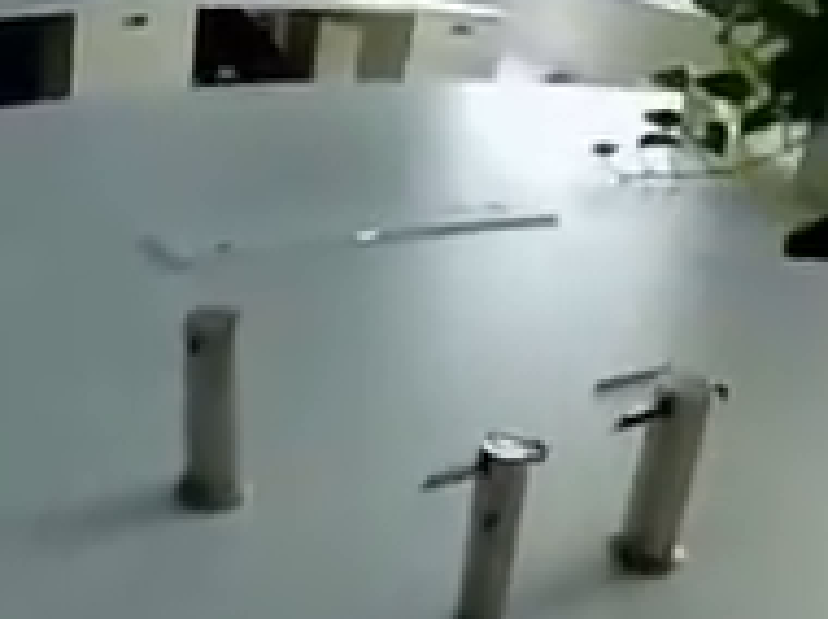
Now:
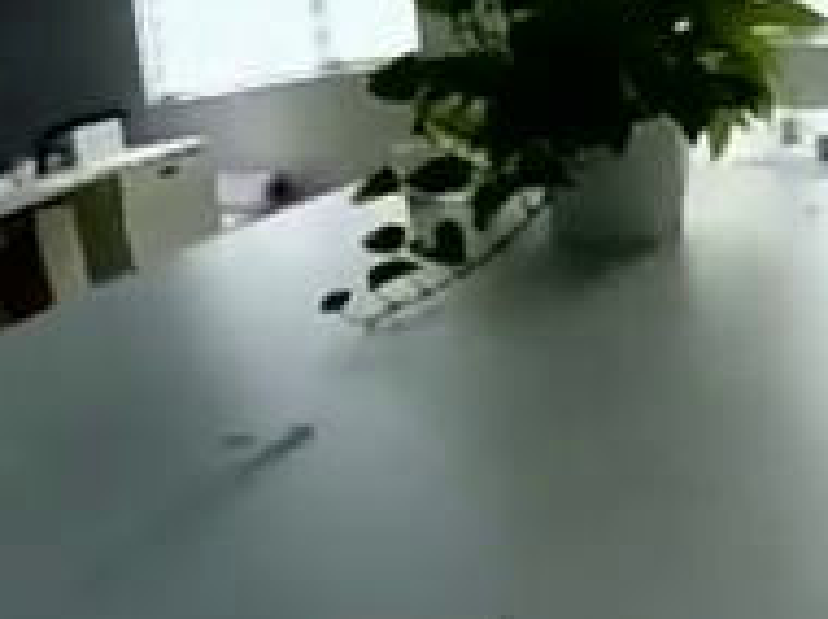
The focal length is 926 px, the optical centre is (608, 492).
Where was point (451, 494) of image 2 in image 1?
[654, 291]
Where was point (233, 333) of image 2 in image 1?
[506, 146]
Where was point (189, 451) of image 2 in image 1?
[451, 201]
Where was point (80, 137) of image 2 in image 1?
out of view
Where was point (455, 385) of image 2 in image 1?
[681, 236]
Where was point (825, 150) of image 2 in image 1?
out of view
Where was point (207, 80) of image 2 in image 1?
out of view
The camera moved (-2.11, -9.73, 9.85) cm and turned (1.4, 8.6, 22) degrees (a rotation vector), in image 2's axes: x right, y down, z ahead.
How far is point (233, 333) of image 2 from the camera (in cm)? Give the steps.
Match in image 1: (506, 146)
Lens distortion: too large to triangulate
Depth by eye ≈ 73.4 cm
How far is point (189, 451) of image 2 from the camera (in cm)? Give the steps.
Match in image 1: (451, 201)
Lens distortion: too large to triangulate
Depth by eye ≈ 53.2 cm
